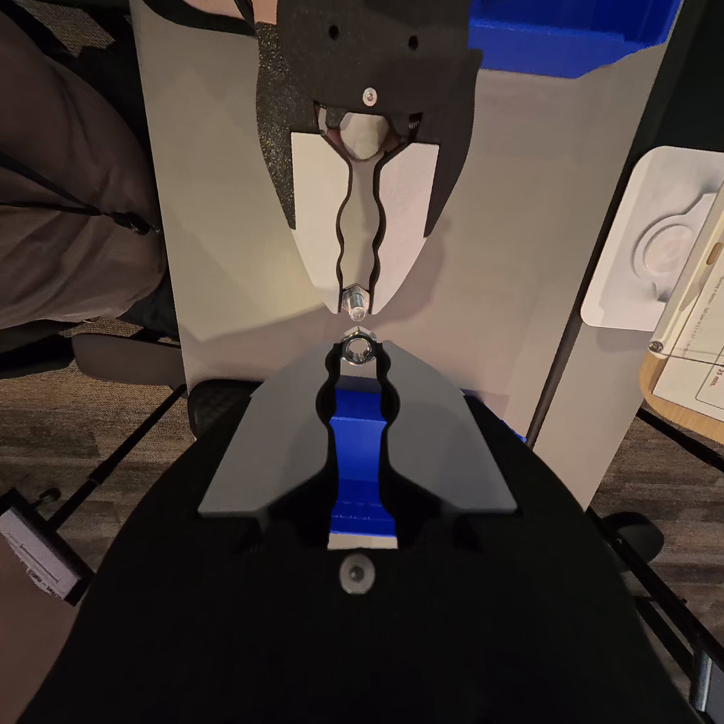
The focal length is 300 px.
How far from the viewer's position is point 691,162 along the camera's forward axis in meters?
0.375

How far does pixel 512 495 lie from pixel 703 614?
335.4 cm

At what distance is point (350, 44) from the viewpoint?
0.115 m

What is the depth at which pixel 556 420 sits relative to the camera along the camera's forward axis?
52.8 centimetres

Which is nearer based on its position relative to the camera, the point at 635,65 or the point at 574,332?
the point at 635,65

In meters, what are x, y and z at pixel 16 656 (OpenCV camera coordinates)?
(-0.202, 0.172, 0.177)

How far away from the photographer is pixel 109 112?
1.336 ft

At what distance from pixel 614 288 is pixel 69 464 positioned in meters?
2.048

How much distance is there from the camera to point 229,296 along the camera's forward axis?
1.414 ft

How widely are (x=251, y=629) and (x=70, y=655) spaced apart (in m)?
0.027

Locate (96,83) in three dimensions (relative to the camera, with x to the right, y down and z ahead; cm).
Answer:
(-39.0, -40.9, 44.7)

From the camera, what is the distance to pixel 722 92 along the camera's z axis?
35.1 centimetres

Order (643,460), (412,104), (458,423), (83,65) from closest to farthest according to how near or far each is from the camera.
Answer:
(458,423), (412,104), (83,65), (643,460)

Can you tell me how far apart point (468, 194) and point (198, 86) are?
335 millimetres

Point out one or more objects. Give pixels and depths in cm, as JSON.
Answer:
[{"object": "nut", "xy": [357, 350], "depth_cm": 14.5}, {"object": "bolt", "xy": [355, 307], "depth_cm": 16.4}]

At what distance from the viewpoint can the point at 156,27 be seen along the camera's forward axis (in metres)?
0.319

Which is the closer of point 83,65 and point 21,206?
point 21,206

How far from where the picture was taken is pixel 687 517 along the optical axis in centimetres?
164.5
